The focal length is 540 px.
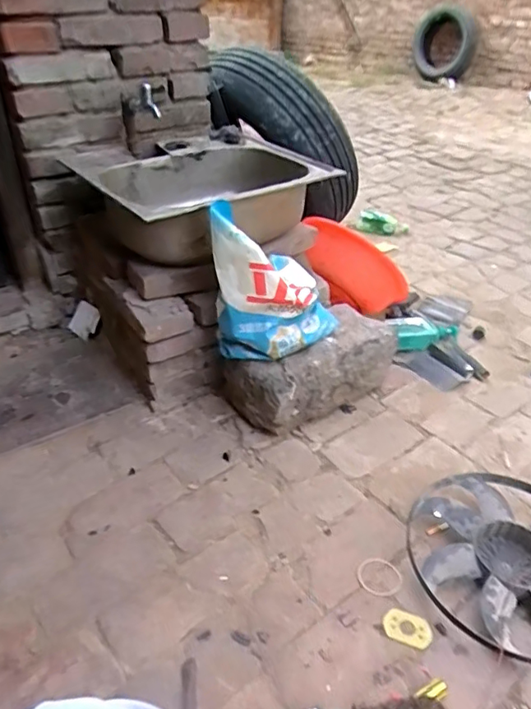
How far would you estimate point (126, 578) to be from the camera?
0.915 m

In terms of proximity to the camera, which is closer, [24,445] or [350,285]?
[24,445]

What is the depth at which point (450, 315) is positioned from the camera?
1654 millimetres

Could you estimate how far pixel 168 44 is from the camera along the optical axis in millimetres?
1222

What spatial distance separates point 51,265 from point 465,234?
1543 mm

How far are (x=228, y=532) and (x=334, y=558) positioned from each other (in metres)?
0.199

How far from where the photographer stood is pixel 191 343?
3.984 ft

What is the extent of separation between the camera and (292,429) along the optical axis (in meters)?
1.189

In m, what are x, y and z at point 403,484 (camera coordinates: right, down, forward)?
(0.281, 0.266, 1.100)

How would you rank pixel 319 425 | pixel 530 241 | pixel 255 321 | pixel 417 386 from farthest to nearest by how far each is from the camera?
pixel 530 241 → pixel 417 386 → pixel 319 425 → pixel 255 321

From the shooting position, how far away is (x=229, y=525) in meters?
1.008

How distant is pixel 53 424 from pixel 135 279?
1.241ft

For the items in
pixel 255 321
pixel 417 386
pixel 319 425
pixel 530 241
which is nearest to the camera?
pixel 255 321

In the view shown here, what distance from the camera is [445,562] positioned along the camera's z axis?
0.896 metres

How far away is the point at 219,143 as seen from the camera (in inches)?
54.19

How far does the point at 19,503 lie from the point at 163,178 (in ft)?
2.603

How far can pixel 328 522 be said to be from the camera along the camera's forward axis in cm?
102.0

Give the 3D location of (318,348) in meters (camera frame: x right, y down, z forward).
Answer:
(0.116, -0.013, 1.179)

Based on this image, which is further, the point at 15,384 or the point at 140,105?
the point at 15,384

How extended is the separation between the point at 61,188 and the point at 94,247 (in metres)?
0.172

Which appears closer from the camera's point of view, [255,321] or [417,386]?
[255,321]

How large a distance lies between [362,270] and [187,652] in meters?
0.983

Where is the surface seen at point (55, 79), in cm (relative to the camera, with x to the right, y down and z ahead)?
(-46.6, -61.0, 119.7)
